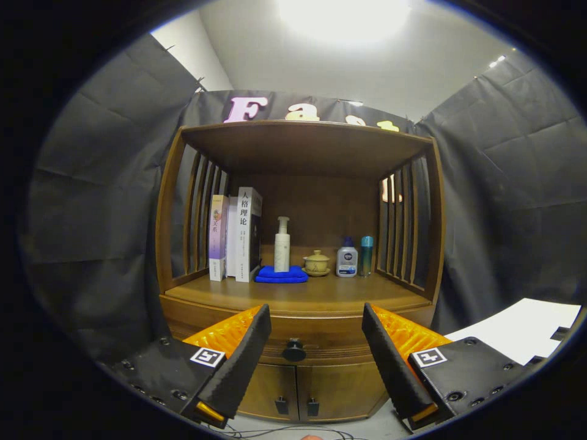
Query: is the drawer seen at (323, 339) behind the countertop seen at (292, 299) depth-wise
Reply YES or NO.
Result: NO
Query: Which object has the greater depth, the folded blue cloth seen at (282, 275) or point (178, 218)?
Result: point (178, 218)
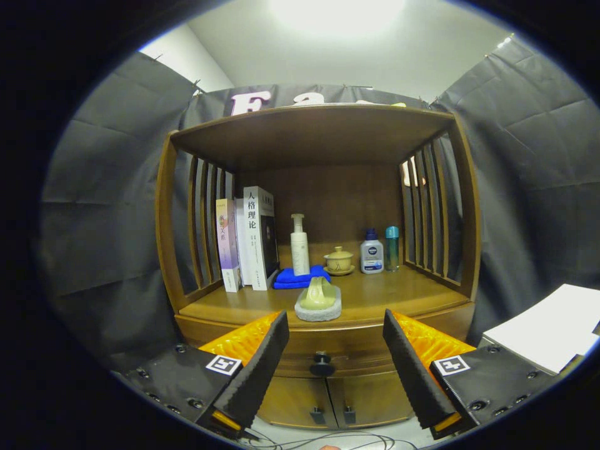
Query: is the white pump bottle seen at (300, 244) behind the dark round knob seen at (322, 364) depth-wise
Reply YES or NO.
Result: YES
